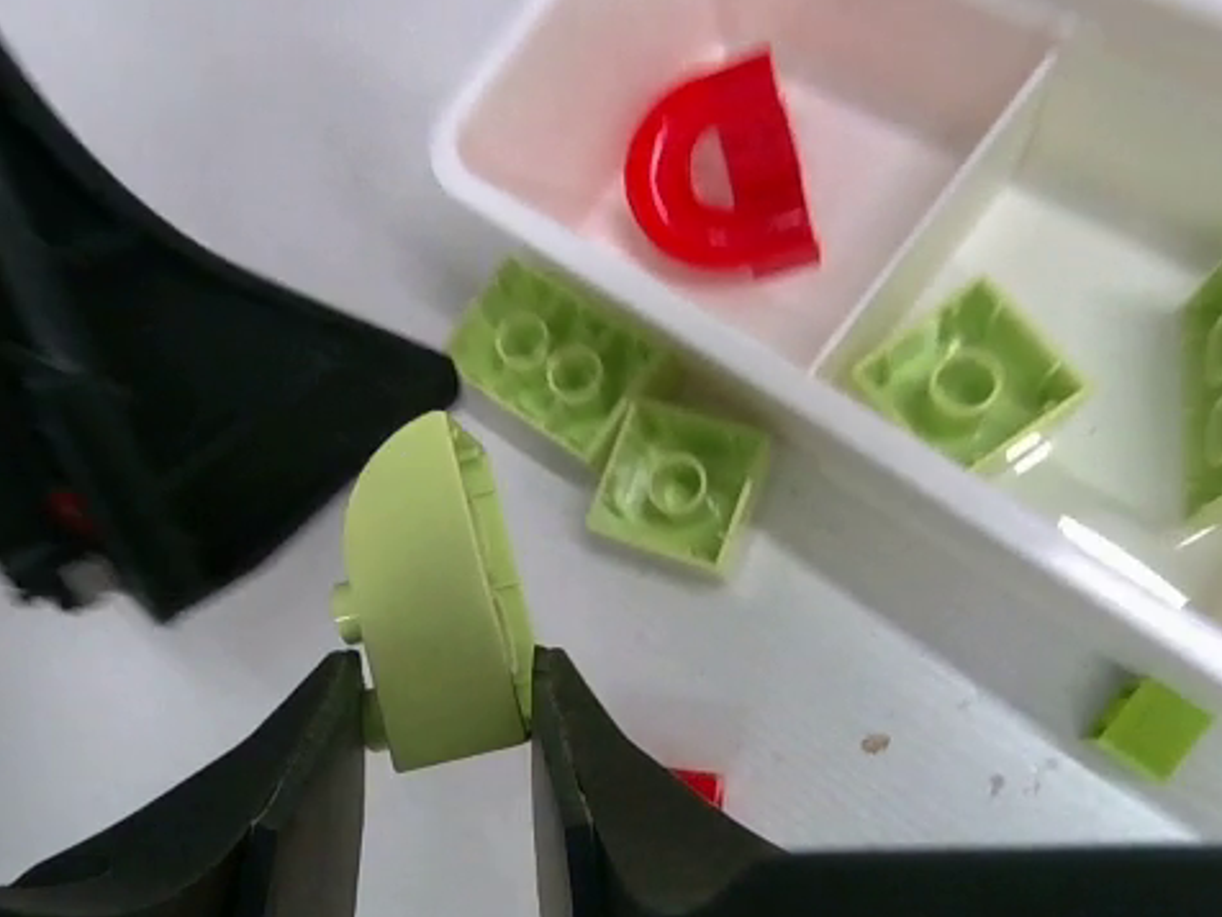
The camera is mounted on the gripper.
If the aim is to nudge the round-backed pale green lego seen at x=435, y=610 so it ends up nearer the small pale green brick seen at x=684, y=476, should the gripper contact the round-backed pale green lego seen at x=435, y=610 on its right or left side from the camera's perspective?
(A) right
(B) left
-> (B)
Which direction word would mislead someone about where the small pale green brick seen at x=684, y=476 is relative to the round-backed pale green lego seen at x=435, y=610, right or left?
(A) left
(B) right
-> (A)
